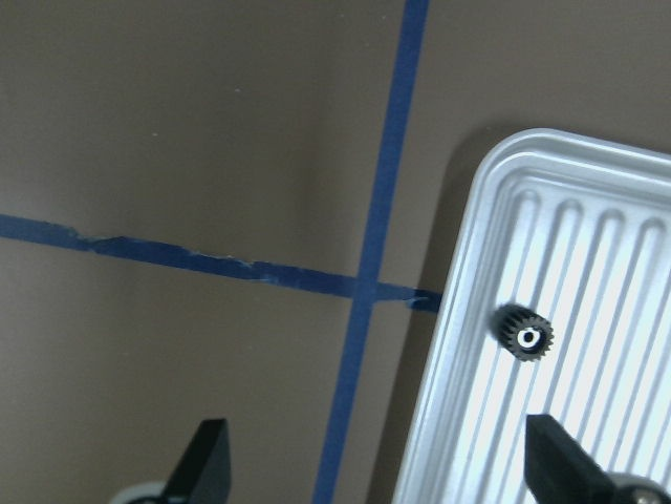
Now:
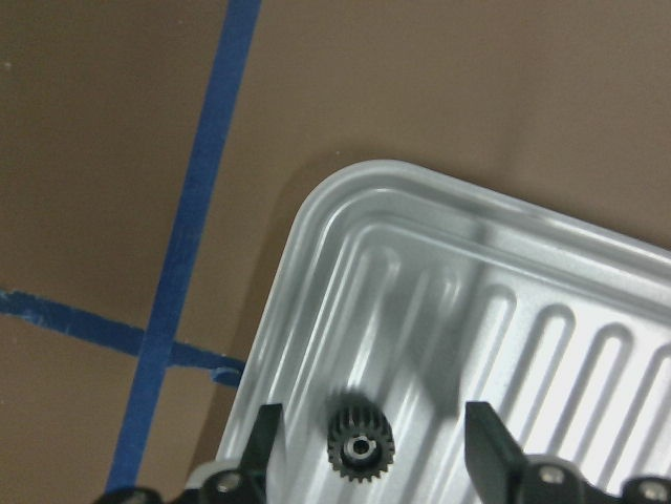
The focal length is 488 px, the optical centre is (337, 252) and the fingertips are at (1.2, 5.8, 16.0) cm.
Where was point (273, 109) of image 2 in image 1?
[439, 103]
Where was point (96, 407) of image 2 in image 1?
[323, 340]
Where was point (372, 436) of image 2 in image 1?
[538, 327]
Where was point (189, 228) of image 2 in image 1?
[383, 197]
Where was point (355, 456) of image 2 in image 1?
[527, 344]
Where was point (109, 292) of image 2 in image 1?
[327, 252]
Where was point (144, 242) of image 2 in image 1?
[350, 211]
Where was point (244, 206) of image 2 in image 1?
[424, 175]
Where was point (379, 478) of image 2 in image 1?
[544, 356]
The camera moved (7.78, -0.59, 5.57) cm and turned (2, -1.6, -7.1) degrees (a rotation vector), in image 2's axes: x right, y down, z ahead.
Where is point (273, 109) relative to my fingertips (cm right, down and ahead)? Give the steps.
Match in image 1: (439, 103)
Lens distortion: small
With the camera's turn undone = (439, 103) rotated by (-2, 1.6, 7.1) degrees = (469, 135)
Shift in x = 469 - 273 = 196 px
Pixels from centre = 469 - 337 = 132 px
Depth = (focal length * move right - pixels from centre * move ahead) / shift = (488 * 7.78 - 132 * 5.57) / 196 = (3796.64 - 735.24) / 196 = 3061.4 / 196 = 15.6 cm
Right of the camera = (x - centre x) * depth / focal length = (273 - 337) * 15.6 / 488 = -2.0 cm
Down from the camera = (y - centre y) * depth / focal length = (109 - 252) * 15.6 / 488 = -4.6 cm
Offset = (right, down, depth) - fingertips = (-2.0, -4.6, 15.6) - (1.2, 5.8, 16.0) = (-3.2, -10.4, -0.4) cm
Between the fingers? no
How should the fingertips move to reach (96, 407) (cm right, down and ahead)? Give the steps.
Match in image 1: (323, 340)
Lens distortion: small
With the camera's turn undone = (323, 340) rotated by (-2, 1.6, 7.1) degrees = (325, 356)
Shift in x = 325 - 96 = 229 px
Pixels from centre = 325 - 337 = -12 px
Depth = (focal length * move right - pixels from centre * move ahead) / shift = (488 * 7.78 - (-12) * 5.57) / 229 = (3796.64 - (-66.84)) / 229 = 3863.48 / 229 = 16.9 cm
Right of the camera = (x - centre x) * depth / focal length = (96 - 337) * 16.9 / 488 = -8.3 cm
Down from the camera = (y - centre y) * depth / focal length = (407 - 252) * 16.9 / 488 = 5.4 cm
Offset = (right, down, depth) - fingertips = (-8.3, 5.4, 16.9) - (1.2, 5.8, 16.0) = (-9.5, -0.4, 0.9) cm
Between the fingers? no
